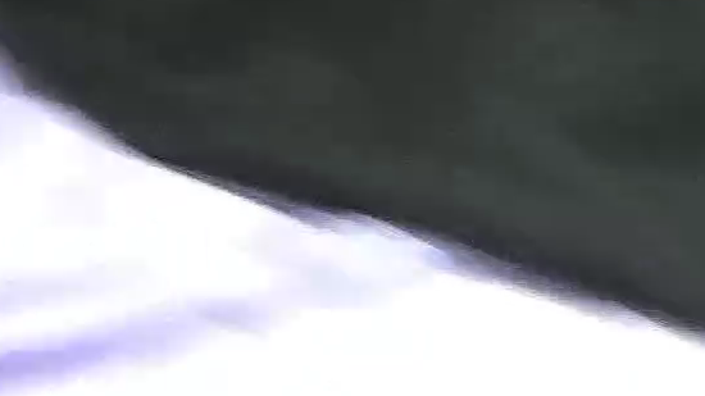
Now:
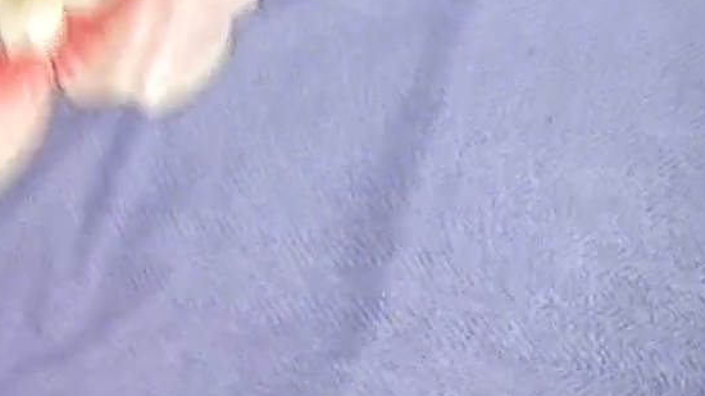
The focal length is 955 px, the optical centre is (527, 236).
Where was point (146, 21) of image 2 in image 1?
out of view
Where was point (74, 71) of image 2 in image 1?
out of view
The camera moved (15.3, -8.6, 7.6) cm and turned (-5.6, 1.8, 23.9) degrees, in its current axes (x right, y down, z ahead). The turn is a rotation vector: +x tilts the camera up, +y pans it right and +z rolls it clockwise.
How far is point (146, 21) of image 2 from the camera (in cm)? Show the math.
In image 1: out of view, so can't triangulate
Depth ~ 23.3 cm
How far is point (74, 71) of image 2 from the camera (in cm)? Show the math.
In image 1: out of view, so can't triangulate
Depth ~ 22.4 cm
